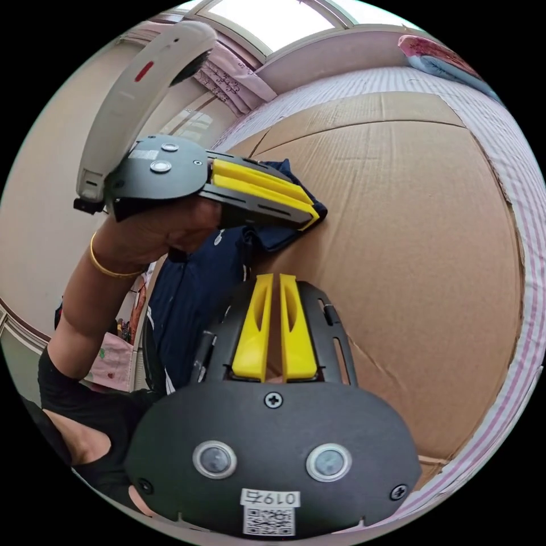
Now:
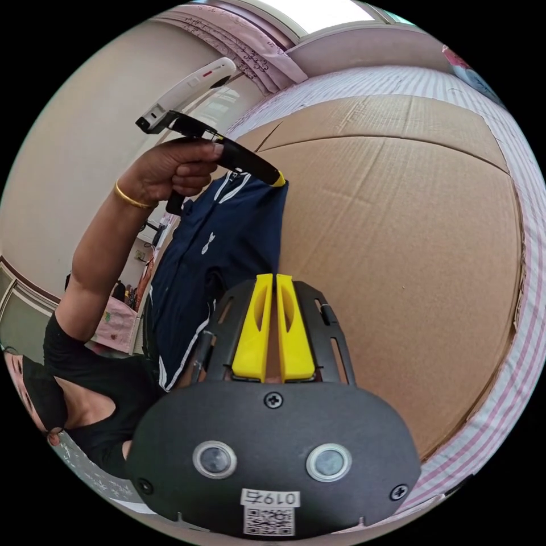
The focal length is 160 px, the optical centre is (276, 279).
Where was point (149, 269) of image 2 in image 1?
[142, 295]
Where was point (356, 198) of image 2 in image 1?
[365, 161]
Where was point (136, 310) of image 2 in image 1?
[132, 342]
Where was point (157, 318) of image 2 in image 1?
[161, 334]
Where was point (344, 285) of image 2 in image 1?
[384, 212]
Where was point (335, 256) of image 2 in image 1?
[367, 197]
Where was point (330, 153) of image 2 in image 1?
[328, 141]
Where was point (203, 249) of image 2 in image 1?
[214, 243]
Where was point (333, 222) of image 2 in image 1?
[354, 178]
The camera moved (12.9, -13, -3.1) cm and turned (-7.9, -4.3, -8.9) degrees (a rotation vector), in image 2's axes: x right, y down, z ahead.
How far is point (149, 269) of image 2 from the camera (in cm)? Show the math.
Same point in image 1: (142, 295)
Lens distortion: too large to triangulate
Depth ≈ 167.3 cm
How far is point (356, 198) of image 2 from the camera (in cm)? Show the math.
Same point in image 1: (365, 161)
Lens distortion: too large to triangulate
Depth ≈ 27.0 cm
